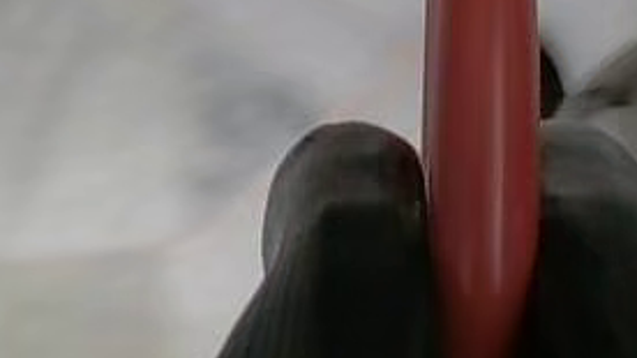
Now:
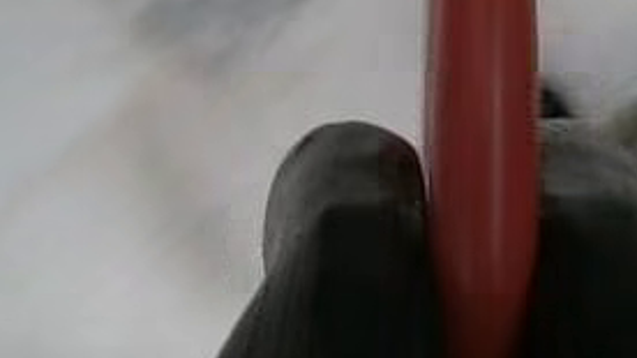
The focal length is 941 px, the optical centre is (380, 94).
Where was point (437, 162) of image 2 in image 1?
on the gripper
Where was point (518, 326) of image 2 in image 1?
on the gripper
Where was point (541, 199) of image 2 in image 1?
on the gripper
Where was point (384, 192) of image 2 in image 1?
on the gripper
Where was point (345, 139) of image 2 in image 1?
on the gripper
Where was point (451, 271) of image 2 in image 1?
on the gripper
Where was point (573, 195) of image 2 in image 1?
on the gripper
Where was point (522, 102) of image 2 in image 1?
on the gripper
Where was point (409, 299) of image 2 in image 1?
on the gripper
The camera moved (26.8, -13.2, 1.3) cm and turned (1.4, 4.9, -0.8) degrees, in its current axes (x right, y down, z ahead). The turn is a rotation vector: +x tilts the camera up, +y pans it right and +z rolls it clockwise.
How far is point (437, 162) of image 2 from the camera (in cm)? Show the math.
Match in image 1: it moves with the camera, so can't triangulate
Depth by eye: about 6.8 cm
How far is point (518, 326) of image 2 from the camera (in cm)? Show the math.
Match in image 1: it moves with the camera, so can't triangulate
Depth by eye: about 6.5 cm
